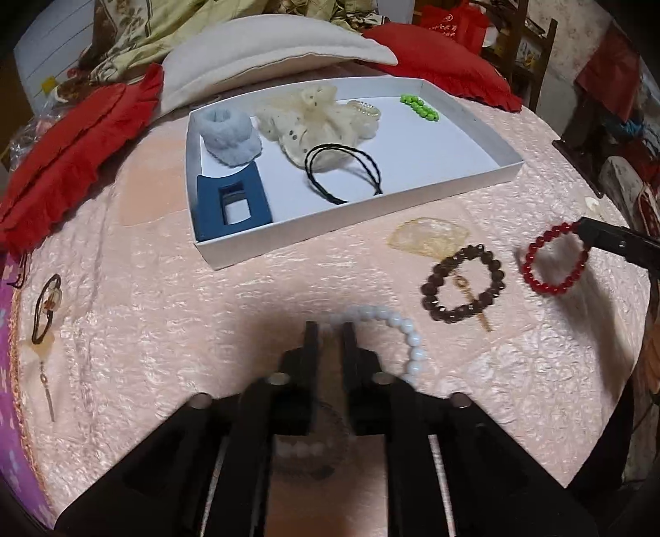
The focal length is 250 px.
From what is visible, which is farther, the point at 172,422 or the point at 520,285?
the point at 520,285

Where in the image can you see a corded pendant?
(47, 307)

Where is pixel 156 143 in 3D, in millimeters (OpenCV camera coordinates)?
(-210, -157, 233)

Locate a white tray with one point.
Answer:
(507, 163)

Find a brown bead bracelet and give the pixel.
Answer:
(462,283)

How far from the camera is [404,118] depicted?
271 mm

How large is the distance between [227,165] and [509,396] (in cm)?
30.5

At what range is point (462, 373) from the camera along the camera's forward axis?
138 mm

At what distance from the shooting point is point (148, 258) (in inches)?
6.60

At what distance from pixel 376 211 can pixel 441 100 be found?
263 millimetres

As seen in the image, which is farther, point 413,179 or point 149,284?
point 413,179

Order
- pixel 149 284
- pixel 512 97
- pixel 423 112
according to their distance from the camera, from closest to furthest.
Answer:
pixel 149 284 → pixel 423 112 → pixel 512 97

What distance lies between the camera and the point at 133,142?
22.9cm

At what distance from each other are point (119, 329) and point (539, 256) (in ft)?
1.209

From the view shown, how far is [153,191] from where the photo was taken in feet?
0.658

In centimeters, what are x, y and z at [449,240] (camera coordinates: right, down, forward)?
(9.7, -2.4, 18.5)

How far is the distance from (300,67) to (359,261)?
33.9 cm

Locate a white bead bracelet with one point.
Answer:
[410, 333]

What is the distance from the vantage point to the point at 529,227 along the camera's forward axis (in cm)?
19.9

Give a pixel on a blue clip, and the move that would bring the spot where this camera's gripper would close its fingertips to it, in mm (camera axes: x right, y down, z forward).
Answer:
(232,205), offset (-76, -87, 62)

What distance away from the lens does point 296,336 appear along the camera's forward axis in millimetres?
148

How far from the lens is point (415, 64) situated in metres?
0.341
